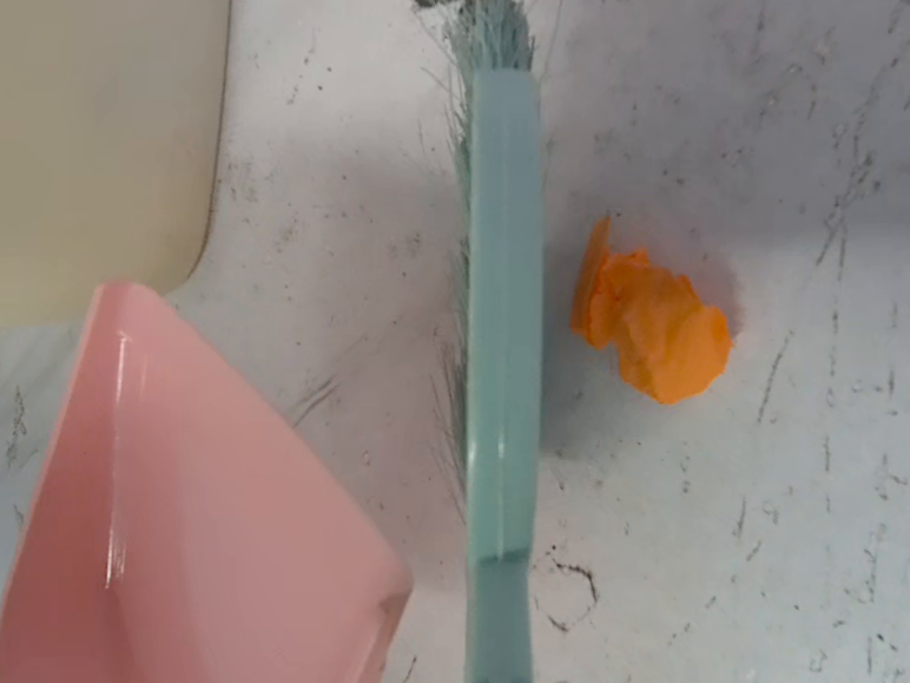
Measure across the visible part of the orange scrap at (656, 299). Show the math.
Actual size ≈ 2.3 cm
Endpoints: (614, 343), (680, 275)
Apparent size = √((680 - 614)² + (343 - 275)²) = 95 px
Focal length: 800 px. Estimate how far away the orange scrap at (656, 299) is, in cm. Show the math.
Distance = focal length · actual size / apparent size = 800 · 2.3 / 95 = 19.4 cm
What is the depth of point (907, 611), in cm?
17.2
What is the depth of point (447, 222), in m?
0.250
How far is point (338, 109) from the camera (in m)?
0.279
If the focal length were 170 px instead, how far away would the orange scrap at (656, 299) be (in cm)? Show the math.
Distance = focal length · actual size / apparent size = 170 · 2.3 / 95 = 4.1 cm
